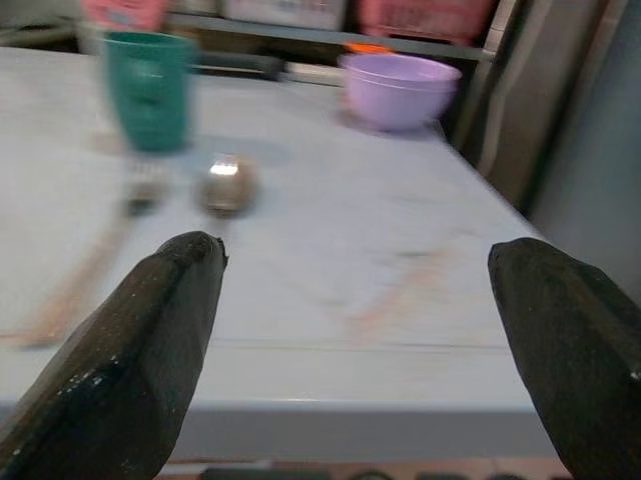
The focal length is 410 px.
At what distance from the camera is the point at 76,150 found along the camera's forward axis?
38.6 cm

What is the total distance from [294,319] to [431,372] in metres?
0.069

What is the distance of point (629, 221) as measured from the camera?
2.724ft

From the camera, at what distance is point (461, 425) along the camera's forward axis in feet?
0.559

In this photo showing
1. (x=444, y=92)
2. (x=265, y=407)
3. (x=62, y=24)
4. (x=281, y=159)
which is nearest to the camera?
(x=265, y=407)

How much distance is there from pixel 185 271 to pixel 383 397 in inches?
4.73

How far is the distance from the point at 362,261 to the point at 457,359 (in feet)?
0.281

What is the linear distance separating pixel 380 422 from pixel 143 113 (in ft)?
0.970

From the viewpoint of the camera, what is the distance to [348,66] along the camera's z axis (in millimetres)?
506

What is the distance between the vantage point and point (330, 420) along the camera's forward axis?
168 millimetres

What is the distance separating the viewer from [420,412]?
167 millimetres

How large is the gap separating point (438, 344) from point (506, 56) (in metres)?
0.788

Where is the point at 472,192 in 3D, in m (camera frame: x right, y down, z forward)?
(0.134, -0.039, 0.356)

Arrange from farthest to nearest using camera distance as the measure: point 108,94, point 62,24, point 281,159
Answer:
point 62,24 > point 281,159 > point 108,94

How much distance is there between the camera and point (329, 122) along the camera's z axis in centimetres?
51.5

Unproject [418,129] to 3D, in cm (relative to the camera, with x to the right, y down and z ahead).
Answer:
(12.6, -13.7, 51.8)

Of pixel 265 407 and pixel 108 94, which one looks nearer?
pixel 265 407

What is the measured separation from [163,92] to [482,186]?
0.941 ft

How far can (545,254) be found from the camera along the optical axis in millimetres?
81

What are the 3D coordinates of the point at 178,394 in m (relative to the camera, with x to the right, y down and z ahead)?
(-0.025, 0.028, 0.071)

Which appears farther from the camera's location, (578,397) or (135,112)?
(135,112)

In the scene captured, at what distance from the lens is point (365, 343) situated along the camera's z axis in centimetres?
18.9

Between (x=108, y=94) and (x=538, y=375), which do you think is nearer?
(x=538, y=375)
